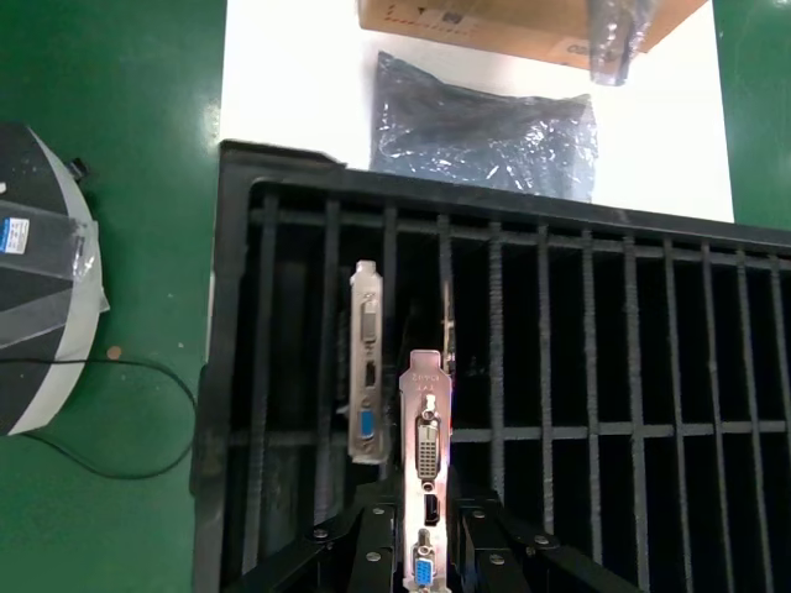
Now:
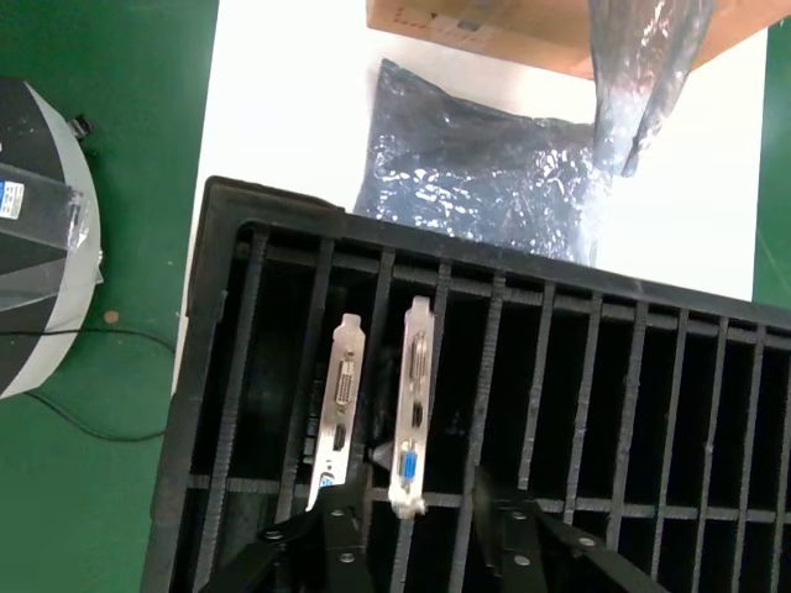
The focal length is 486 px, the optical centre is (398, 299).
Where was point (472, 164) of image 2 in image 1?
[469, 139]
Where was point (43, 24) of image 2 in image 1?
[39, 78]
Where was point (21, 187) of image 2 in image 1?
[26, 222]
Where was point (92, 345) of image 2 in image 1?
[96, 381]
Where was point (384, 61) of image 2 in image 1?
[381, 53]
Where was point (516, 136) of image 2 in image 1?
[504, 114]
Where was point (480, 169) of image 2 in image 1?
[477, 142]
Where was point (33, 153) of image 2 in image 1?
[37, 190]
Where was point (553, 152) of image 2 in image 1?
[540, 124]
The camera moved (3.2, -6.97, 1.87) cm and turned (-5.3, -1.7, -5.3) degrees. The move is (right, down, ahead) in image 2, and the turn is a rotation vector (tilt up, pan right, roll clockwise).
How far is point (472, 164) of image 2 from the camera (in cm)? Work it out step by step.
Same point in image 1: (469, 139)
Lens distortion: small
With the camera's turn undone = (469, 139) rotated by (5.3, 1.7, 5.3) degrees = (504, 95)
Shift in y = 95 - 164 = -69 px
Pixels from centre = 95 - 299 = -204 px
Depth = (focal length * move down - pixels from centre * move ahead) / shift = (486 * (-6.97) - (-204) * 1.87) / (-69) = (-3387.42 - (-381.48)) / (-69) = -3005.94 / (-69) = 43.6 cm
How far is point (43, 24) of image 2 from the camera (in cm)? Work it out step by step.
Same point in image 1: (39, 78)
Lens distortion: small
With the camera's turn undone = (39, 78) rotated by (5.3, 1.7, 5.3) degrees = (68, -7)
Shift in y = -7 - 24 = -31 px
Pixels from centre = -7 - 299 = -306 px
Depth = (focal length * move down - pixels from centre * move ahead) / shift = (486 * (-6.97) - (-306) * 1.87) / (-31) = (-3387.42 - (-572.22)) / (-31) = -2815.2 / (-31) = 90.8 cm
